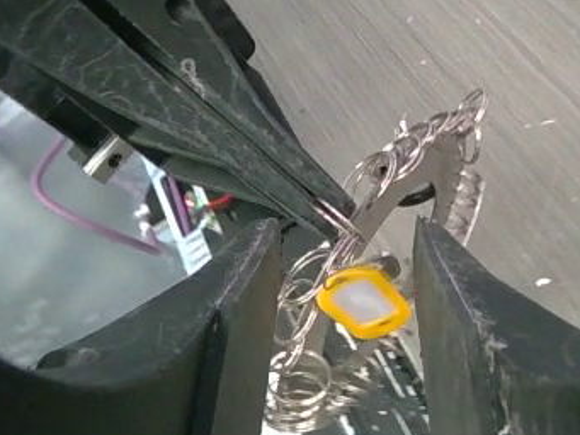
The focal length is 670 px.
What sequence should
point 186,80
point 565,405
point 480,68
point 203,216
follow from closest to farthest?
point 565,405 → point 186,80 → point 480,68 → point 203,216

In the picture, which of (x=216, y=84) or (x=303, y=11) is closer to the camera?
(x=216, y=84)

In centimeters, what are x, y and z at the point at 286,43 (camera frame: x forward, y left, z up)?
(69.6, 0.3, 18.4)

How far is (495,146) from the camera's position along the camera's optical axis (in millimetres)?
549

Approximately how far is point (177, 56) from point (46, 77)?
1.64 inches

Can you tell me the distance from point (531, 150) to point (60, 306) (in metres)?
0.47

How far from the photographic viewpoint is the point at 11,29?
0.17m

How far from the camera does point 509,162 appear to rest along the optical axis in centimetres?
53.8

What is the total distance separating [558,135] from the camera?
1.733 feet

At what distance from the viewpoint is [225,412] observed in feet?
0.30

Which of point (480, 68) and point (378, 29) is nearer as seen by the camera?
point (480, 68)

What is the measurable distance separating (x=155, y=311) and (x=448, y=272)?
4.6 centimetres

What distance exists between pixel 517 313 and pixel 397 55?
57.0cm

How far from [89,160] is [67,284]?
0.47m

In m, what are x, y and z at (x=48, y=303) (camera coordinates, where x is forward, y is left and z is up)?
(0.686, 0.234, -0.082)

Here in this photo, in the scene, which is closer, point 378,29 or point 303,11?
point 378,29

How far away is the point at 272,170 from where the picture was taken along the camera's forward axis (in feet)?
0.67

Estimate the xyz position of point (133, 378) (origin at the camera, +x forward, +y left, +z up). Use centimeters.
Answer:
(6.5, 1.4, -1.5)

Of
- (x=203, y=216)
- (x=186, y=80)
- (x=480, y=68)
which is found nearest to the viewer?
(x=186, y=80)

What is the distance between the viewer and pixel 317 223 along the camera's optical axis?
21.1 centimetres

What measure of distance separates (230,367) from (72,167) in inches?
27.47

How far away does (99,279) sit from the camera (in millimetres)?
670

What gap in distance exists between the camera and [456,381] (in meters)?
0.09
